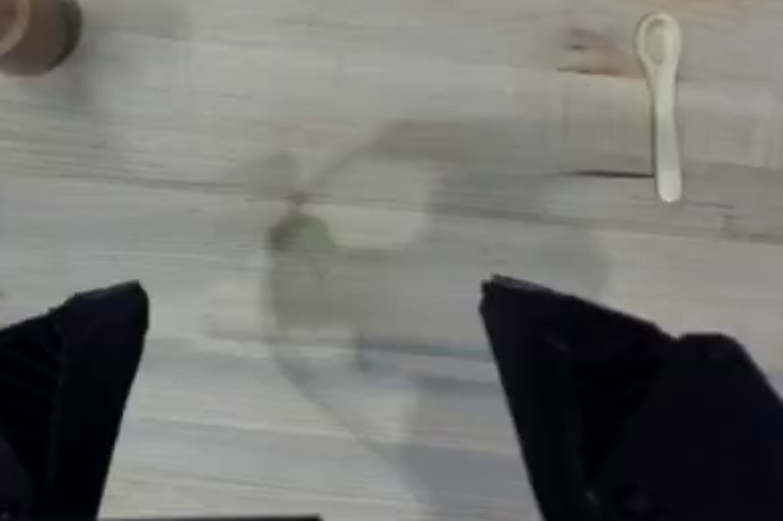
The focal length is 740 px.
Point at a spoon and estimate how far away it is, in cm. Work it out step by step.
Position in the image: (659, 37)
Edges: (659, 13), (659, 196)
Span in the image = 196 − 13 = 183 px
True span ≈ 10.9 cm
Depth = focal length × true span ÷ span in the image = 740 × 10.9 ÷ 183 = 44.1 cm
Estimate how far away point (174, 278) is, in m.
0.456
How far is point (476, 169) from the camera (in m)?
0.446
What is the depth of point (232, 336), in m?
0.459
